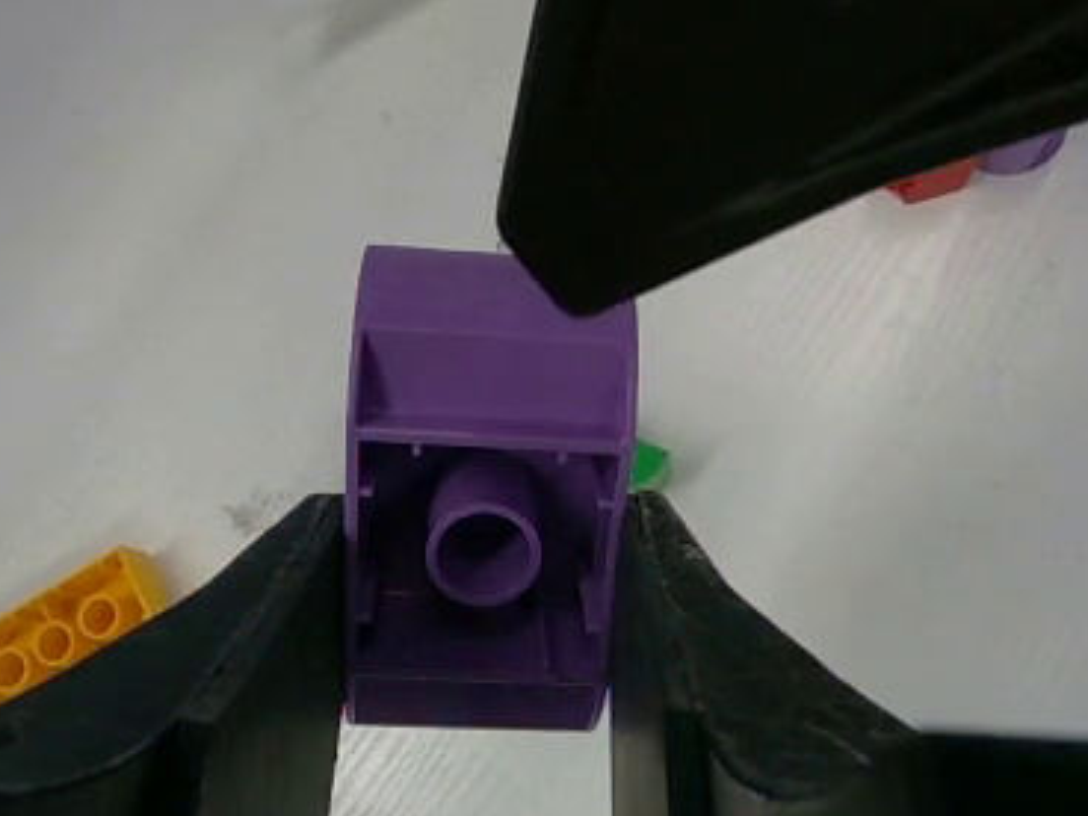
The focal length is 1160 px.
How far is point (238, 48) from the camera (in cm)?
41.0
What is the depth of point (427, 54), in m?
0.40
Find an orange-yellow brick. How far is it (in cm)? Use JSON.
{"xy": [57, 628], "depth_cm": 34.8}
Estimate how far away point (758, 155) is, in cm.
8.3
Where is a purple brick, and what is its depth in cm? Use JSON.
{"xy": [492, 397], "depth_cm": 12.4}
